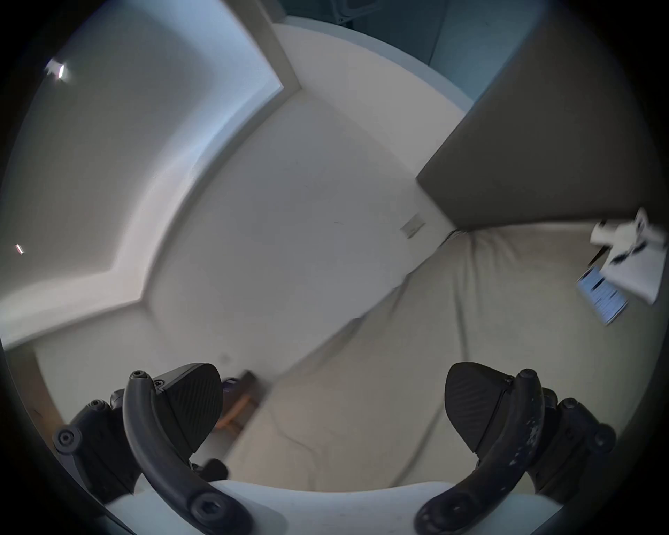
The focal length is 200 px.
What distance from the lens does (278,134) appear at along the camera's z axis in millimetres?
1430

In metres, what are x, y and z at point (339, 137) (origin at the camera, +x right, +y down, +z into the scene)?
(0.041, -1.048, 1.360)

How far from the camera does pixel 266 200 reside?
1516 millimetres

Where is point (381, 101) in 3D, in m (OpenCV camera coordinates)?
(0.266, -0.955, 0.847)

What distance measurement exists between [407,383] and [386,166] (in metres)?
1.402

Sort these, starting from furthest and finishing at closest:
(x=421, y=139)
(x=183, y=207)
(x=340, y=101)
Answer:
(x=183, y=207)
(x=340, y=101)
(x=421, y=139)

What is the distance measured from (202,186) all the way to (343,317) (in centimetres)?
180.5

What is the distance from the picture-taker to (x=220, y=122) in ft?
4.395

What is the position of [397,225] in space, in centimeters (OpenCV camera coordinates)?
(46.1, -31.9, 139.8)

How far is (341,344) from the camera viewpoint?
4.209ft

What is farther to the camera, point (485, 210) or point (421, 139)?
point (421, 139)

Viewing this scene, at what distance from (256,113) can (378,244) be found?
1572mm

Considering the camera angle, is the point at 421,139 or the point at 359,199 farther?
the point at 359,199

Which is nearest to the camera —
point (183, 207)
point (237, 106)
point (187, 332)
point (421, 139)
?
point (421, 139)

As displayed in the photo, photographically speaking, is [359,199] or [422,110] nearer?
[422,110]

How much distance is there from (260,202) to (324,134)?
2.545 feet

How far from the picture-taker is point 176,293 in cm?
178.7

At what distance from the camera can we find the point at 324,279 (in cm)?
152.7

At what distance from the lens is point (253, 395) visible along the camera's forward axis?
181.2 cm

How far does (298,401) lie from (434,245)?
1.404 m

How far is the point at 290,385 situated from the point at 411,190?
5.555 ft

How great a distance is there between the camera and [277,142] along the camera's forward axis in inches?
56.68

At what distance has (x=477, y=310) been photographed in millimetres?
547
